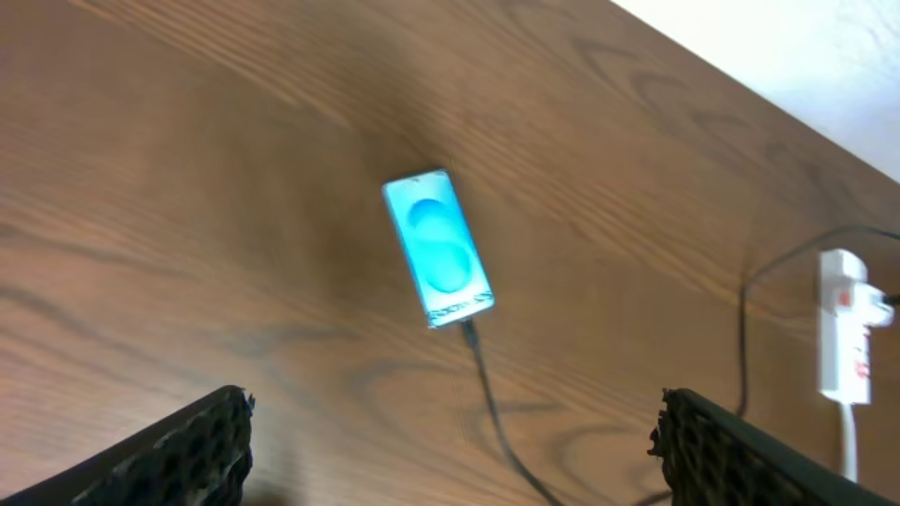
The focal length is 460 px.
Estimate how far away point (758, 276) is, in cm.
59.5
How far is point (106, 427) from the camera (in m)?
0.326
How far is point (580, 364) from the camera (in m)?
0.472
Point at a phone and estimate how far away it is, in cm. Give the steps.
Location: (419, 196)
Edge pixels: (413, 176), (464, 318)
Span in pixels = sqrt((464 - 413)**2 + (318 - 176)**2) = 151 px
Real span ~ 14.5 cm
Depth = focal length * real span / span in pixels = 460 * 14.5 / 151 = 44.2 cm
